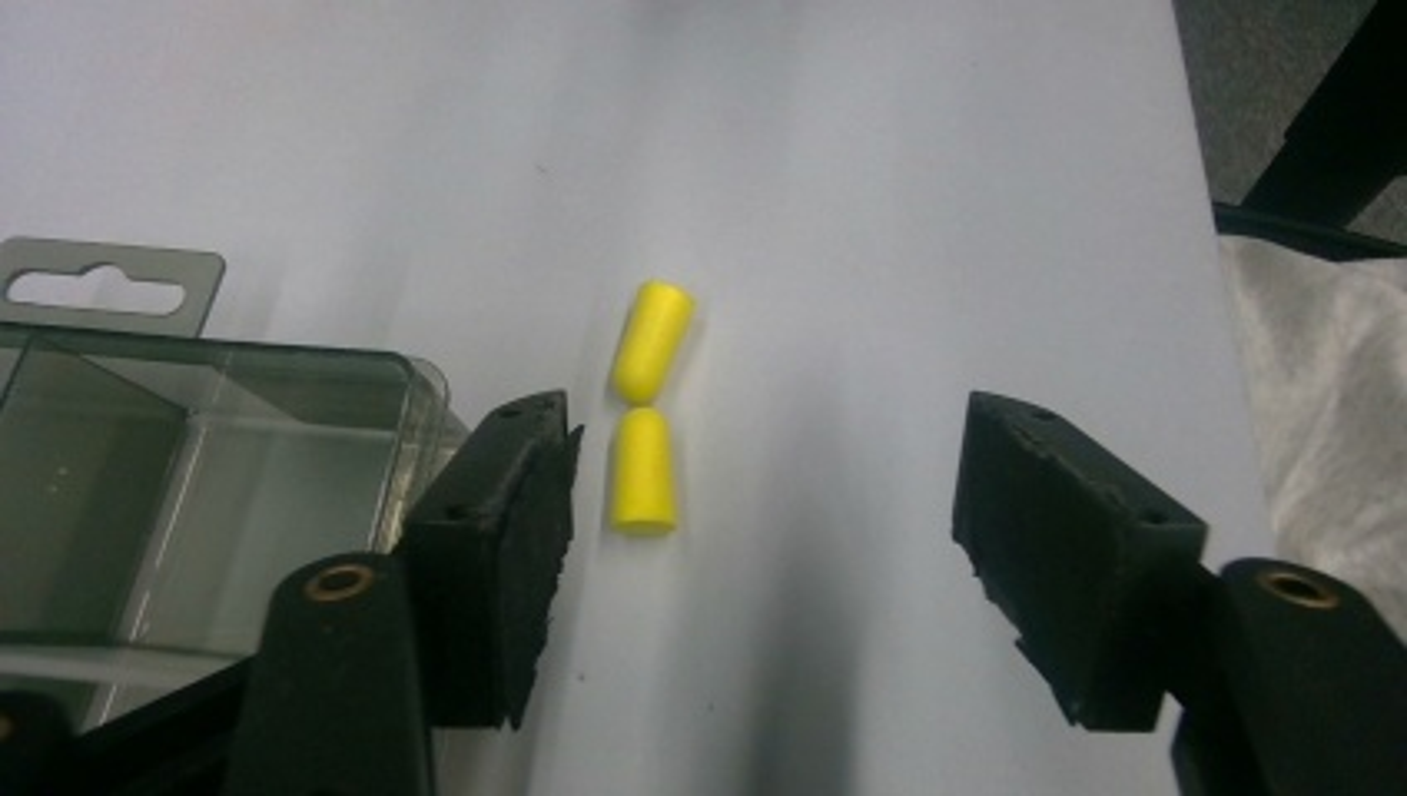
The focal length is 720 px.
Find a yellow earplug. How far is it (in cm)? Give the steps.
Position in the image: (658, 323)
Edges: (631, 403), (670, 287)
Apparent size = √((670 − 631)² + (403 − 287)²) = 122 px
Physical size ≈ 2.5 cm
Distance = focal length × physical size ÷ apparent size = 720 × 2.5 ÷ 122 = 14.8 cm
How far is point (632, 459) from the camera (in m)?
0.14
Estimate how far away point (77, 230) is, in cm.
17.4
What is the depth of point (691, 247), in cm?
16.7
